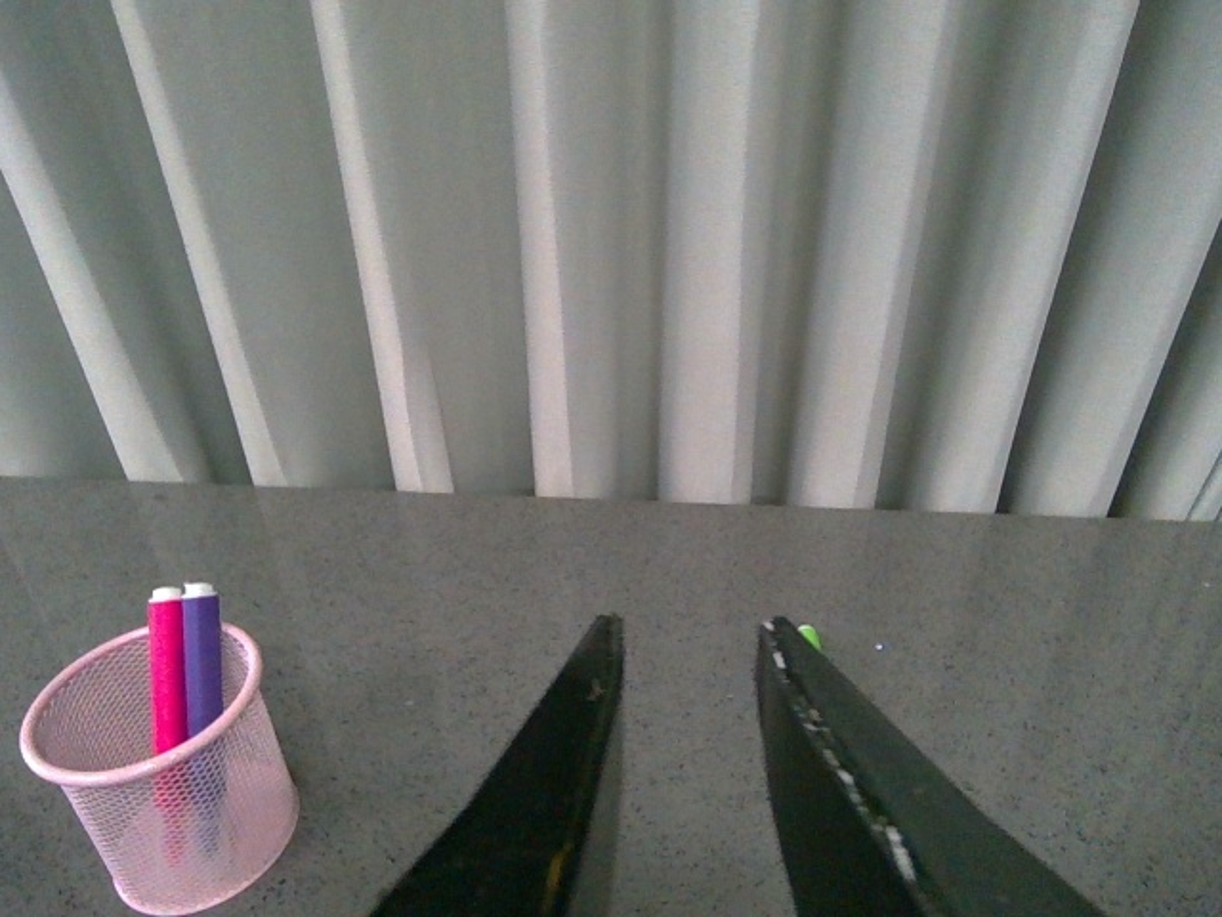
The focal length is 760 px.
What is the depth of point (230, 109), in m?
0.522
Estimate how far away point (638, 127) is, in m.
0.543
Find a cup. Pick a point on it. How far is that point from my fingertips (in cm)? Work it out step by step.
Where the fingertips would meet: at (671, 638), depth ≈ 10.0 cm
Cup: at (165, 776), depth ≈ 29.3 cm
Forward = object depth − fingertip depth = 29.3 − 10.0 = 19.3 cm
Right of the fingertips ≈ -18.2 cm
Down from the fingertips ≈ 9.8 cm
Straight-line distance = √(forward² + right² + down²) = √(19.3² + (-18.2)² + 9.8²) = 28.3 cm
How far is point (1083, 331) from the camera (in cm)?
56.3
